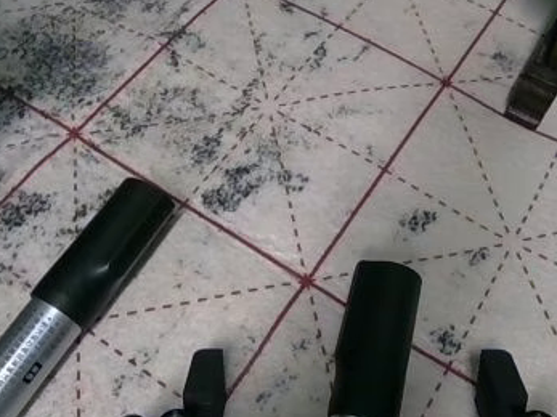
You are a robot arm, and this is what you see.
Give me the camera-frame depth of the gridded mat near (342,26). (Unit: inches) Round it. 10
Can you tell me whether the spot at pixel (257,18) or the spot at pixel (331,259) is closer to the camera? spot at pixel (331,259)
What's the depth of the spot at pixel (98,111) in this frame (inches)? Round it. 9
